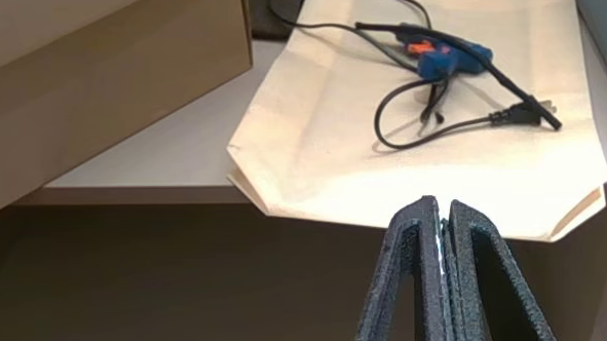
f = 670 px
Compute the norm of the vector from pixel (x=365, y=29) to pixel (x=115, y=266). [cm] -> Taking depth into account, pixel (x=365, y=29) and pixel (x=115, y=266) are 51.2 cm apart.
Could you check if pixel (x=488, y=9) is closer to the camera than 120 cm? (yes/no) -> yes
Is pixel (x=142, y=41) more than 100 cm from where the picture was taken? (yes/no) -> no
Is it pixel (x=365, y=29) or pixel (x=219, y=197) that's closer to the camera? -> Comparing pixel (x=365, y=29) and pixel (x=219, y=197), the smaller distance from the camera belongs to pixel (x=219, y=197).
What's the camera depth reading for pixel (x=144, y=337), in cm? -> Pixel (x=144, y=337) appears at a camera distance of 88.3 cm.
